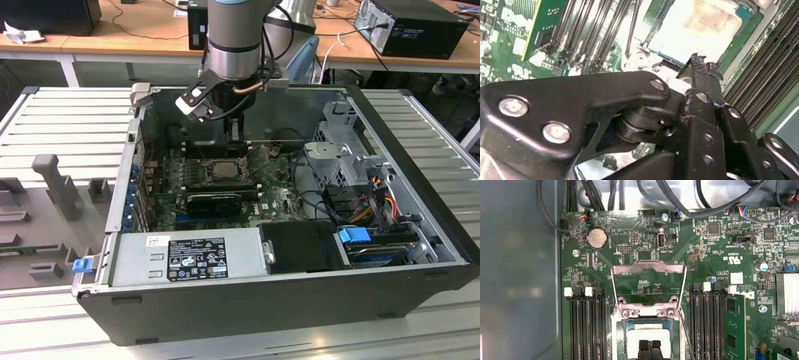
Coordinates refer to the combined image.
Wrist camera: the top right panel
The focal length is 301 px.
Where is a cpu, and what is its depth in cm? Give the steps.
Pixel: (699, 22)
Edges: (667, 10), (728, 46)
Size in pixels = √((728 - 667)² + (46 - 10)²) = 71 px
True size ≈ 4.4 cm
Depth = focal length × true size / size in pixels = 301 × 4.4 / 71 = 18.7 cm
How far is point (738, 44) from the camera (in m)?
0.194
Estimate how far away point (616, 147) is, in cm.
10.4
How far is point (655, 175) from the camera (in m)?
0.076
